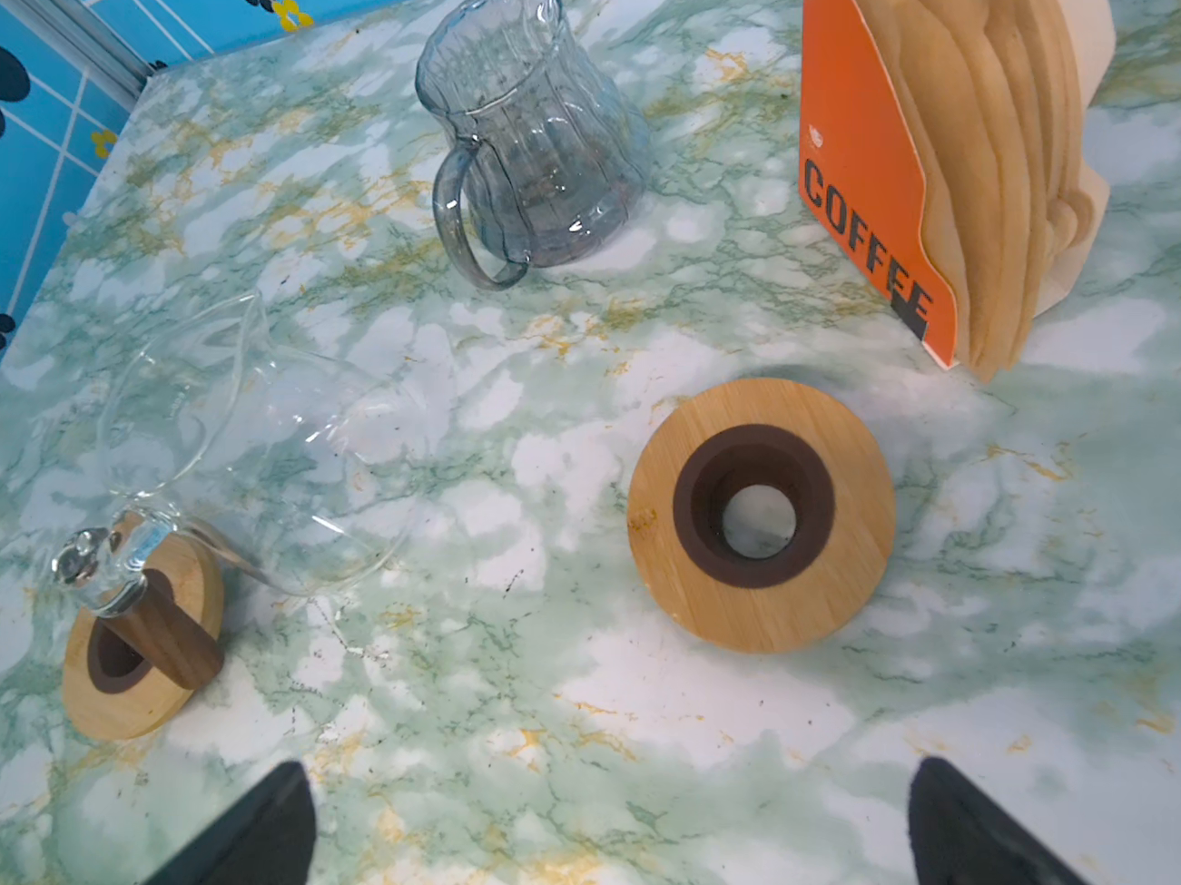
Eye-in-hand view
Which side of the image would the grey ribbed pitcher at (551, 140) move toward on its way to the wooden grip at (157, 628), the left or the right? Left.
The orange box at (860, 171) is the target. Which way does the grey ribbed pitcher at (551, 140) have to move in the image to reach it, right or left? Right.
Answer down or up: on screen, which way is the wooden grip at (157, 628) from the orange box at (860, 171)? Down.
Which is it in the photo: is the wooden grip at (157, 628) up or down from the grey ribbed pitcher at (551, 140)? Down.
